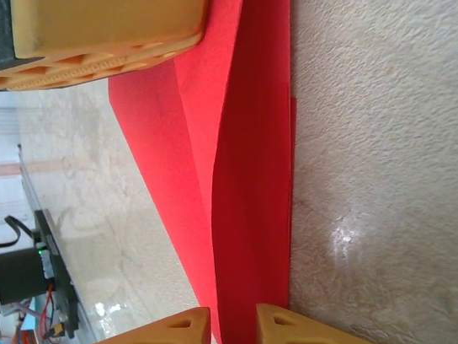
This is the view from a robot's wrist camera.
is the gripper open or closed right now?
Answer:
open, at least partly
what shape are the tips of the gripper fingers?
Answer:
tapered, with blunt ends
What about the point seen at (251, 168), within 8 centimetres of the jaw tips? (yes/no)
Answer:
Yes
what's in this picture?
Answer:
a folded red sheet of cloth or paper lies on a shiny, light textured surface between a gripper's fingers and a yellow and black object, with some dark equipment and wires off to the left.
